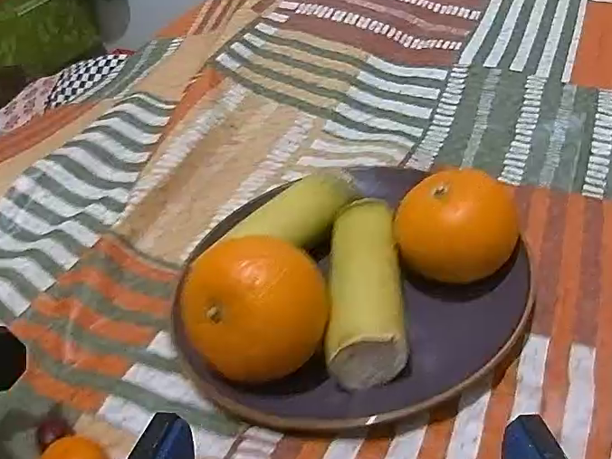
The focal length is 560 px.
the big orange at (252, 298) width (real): 0.067m.
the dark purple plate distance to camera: 0.263m.
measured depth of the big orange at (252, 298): 0.228m.
